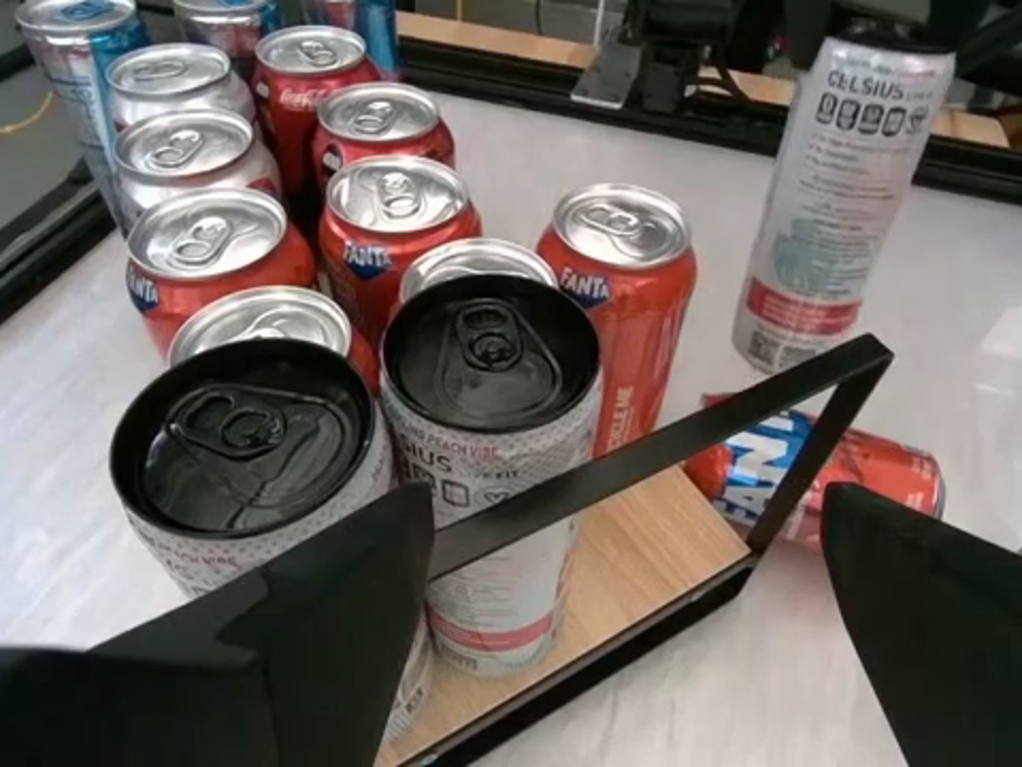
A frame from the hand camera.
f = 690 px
> To centre the red cola can near x=218, y=246 in the shot, which way should the camera pan, right or left?
A. left
B. right
A
> Which way should I push the red cola can near x=218, y=246 to get it closer to the white can near x=871, y=88: left or right, from the camera's view?
A. left
B. right
B
> Compared with the red cola can near x=218, y=246, does the white can near x=871, y=88 have more room between it and the photo's top edge?
A. no
B. yes
A
